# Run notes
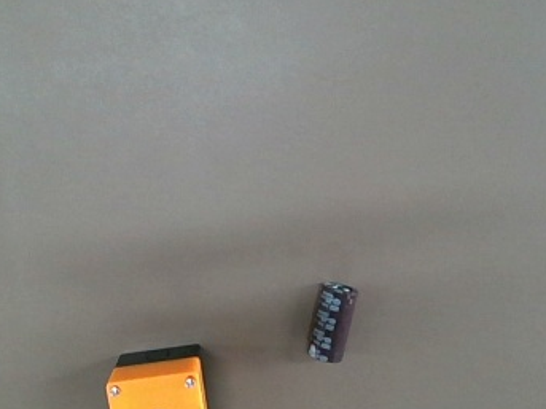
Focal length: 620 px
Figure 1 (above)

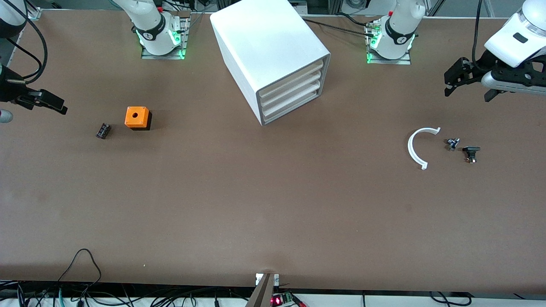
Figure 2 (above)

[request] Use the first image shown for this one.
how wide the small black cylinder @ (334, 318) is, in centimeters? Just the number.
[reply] 3.3
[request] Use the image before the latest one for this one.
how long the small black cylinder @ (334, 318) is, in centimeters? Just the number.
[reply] 6.6
